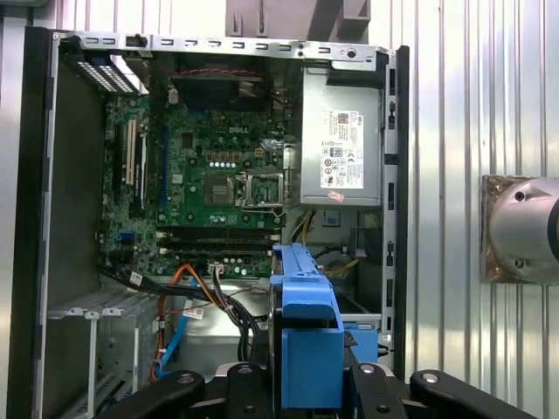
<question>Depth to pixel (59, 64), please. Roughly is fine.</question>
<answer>0.33 m</answer>
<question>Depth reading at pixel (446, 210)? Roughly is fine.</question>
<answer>0.51 m</answer>
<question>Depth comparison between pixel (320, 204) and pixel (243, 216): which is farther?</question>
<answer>Pixel (243, 216)</answer>
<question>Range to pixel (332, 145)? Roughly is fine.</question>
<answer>0.34 m</answer>
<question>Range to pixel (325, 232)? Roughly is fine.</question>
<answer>0.49 m</answer>
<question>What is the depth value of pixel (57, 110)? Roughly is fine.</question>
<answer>0.33 m</answer>
